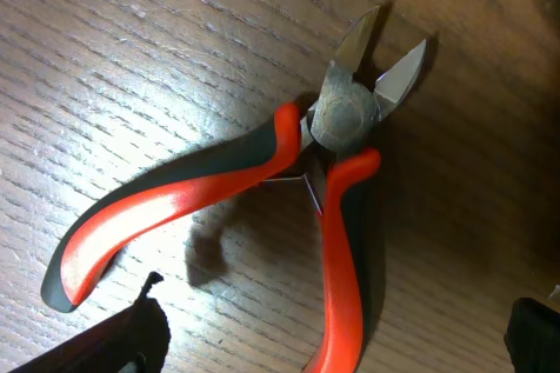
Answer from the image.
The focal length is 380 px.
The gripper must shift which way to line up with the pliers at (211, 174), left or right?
left

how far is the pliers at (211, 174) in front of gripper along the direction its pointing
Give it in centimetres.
0.6

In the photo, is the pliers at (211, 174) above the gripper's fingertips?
yes

